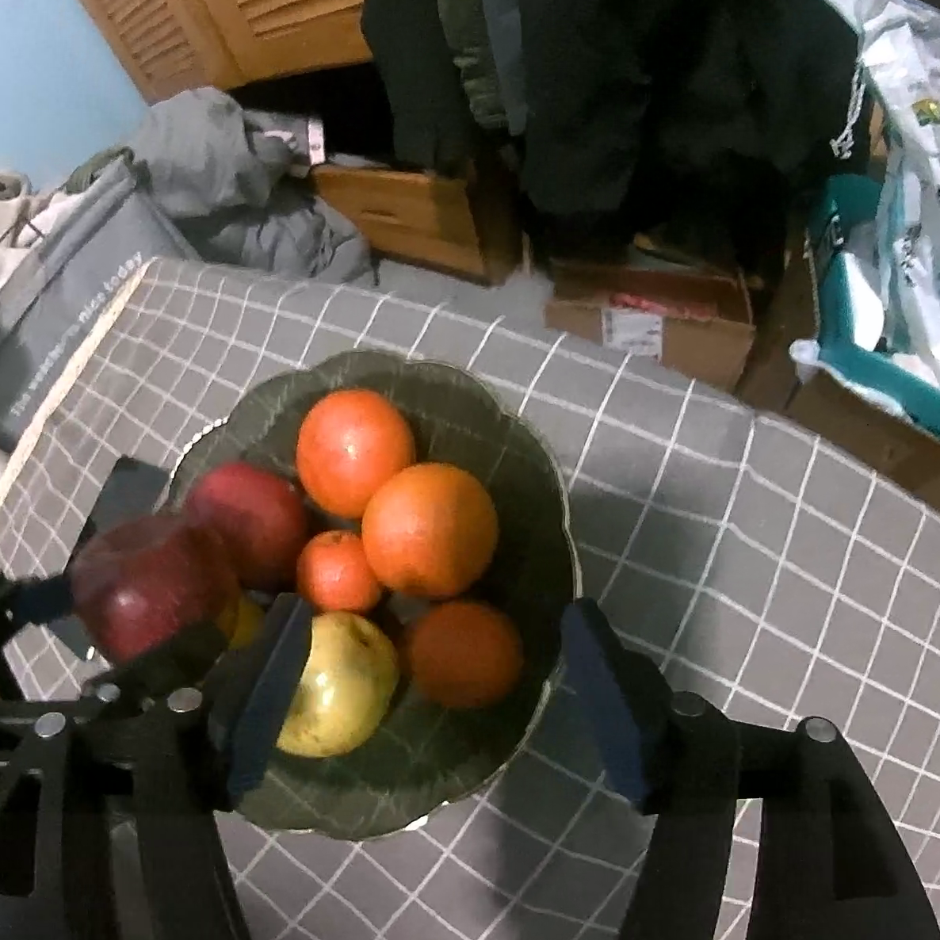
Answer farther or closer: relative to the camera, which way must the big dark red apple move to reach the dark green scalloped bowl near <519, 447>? Farther.
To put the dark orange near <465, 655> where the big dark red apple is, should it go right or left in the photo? Left.
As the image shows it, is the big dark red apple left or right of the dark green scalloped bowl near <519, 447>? Left.
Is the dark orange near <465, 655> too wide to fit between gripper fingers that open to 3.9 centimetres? Yes.
